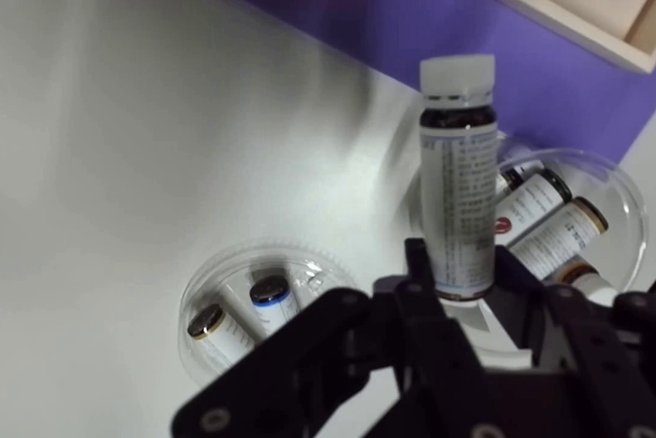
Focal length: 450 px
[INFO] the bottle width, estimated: 2.6 cm
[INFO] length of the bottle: 8.1 cm
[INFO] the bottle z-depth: 14.6 cm
